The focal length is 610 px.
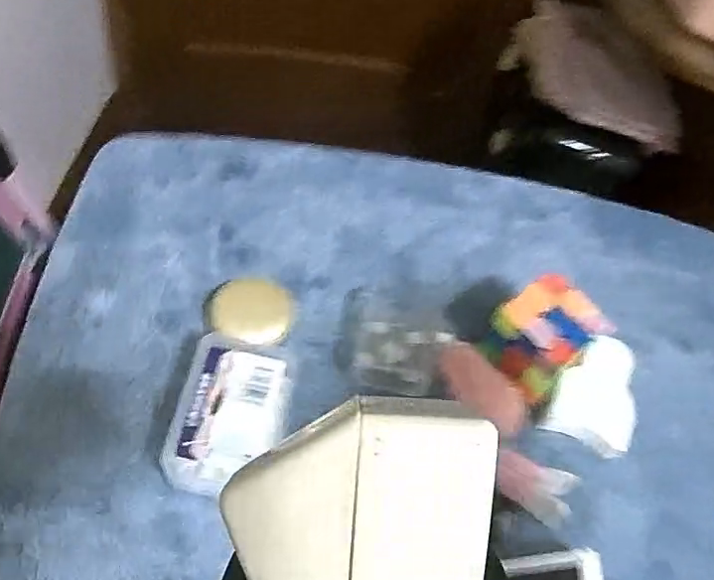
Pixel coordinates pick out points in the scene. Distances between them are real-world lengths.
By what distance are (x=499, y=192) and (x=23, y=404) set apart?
0.392 meters

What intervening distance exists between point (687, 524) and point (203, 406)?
323 millimetres

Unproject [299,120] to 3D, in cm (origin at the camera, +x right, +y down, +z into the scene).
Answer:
(-14.5, -43.8, 152.6)

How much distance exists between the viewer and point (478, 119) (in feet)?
4.799

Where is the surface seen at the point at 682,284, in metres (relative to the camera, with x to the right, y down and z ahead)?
(0.277, -0.015, 0.473)

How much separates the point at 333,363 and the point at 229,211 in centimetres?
14.6

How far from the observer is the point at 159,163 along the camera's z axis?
1.533 feet

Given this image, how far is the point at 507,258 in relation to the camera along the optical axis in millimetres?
454

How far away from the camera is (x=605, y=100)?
0.970m

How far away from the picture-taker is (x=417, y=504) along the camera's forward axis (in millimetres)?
92

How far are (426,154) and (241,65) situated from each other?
0.522 meters

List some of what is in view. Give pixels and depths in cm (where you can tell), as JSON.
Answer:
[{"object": "beige angular block", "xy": [366, 556], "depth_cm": 9.2}, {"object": "clear labelled plastic box", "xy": [227, 412]}, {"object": "clear small container", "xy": [389, 351]}, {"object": "round yellow lid", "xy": [250, 313], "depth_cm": 38.0}, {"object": "blue textured cloth", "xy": [121, 534], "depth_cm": 30.2}, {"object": "colourful puzzle cube", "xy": [548, 336], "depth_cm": 35.5}]

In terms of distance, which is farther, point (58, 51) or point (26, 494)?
point (58, 51)

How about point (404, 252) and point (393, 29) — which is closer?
point (404, 252)

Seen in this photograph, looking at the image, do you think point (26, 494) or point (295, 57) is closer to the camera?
point (26, 494)

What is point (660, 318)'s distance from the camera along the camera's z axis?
0.447m

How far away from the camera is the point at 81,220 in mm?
424

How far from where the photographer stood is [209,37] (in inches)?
52.45
